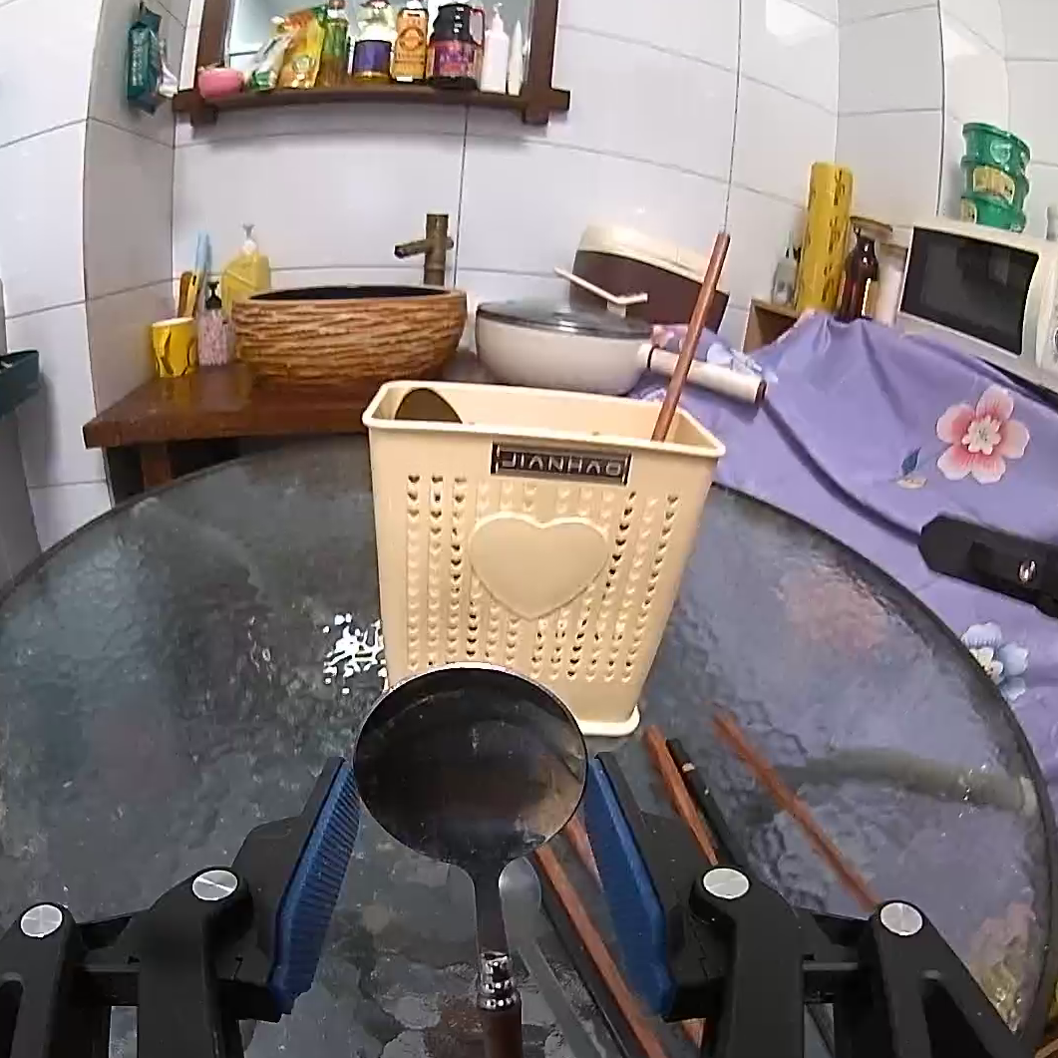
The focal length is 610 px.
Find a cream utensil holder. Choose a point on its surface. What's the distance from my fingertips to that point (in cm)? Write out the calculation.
Where the fingertips would meet: pixel (472, 769), depth: about 13.1 cm
Cream utensil holder: pixel (540, 577), depth: about 25.2 cm
Ahead = object depth - fingertip depth = 25.2 - 13.1 = 12.1 cm
Right of the fingertips: about 2.8 cm
Down from the fingertips: about -4.8 cm
Total distance = sqrt(ahead^2 + right^2 + down^2) = sqrt(12.1^2 + 2.8^2 + (-4.8)^2) = 13.3 cm
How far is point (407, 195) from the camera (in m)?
1.006
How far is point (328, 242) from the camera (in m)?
1.038
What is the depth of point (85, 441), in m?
0.747
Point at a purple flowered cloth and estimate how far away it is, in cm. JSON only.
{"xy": [974, 458], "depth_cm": 62.6}
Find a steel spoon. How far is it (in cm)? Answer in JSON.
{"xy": [466, 728], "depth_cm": 12.1}
